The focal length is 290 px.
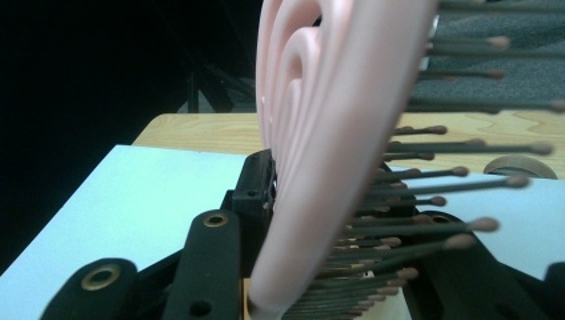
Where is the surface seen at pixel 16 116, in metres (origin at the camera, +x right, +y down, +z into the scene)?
(-0.716, -0.116, 0.777)

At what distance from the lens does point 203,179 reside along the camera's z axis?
35.7 centimetres

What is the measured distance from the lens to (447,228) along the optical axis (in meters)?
0.067

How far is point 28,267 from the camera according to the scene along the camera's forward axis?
0.368 m

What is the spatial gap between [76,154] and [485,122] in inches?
41.82

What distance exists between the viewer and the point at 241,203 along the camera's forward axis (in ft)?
0.264

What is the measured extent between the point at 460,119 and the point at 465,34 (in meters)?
1.319

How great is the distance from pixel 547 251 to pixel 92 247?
1.433 feet

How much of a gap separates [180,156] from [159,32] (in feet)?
3.249

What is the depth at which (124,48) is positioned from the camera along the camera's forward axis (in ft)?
3.376

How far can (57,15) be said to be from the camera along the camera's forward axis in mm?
835

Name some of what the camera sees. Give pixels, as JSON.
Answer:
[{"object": "pink hairbrush", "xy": [333, 134]}]

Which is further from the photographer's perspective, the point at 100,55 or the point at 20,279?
the point at 100,55

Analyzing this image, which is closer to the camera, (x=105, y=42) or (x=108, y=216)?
(x=108, y=216)

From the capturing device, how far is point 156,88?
1197 mm

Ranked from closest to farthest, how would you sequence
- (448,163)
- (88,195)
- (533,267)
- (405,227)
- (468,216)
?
(405,227) → (533,267) → (468,216) → (448,163) → (88,195)

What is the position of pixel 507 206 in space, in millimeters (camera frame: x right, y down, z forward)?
(169, 35, 216)

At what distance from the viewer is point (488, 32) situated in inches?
50.01
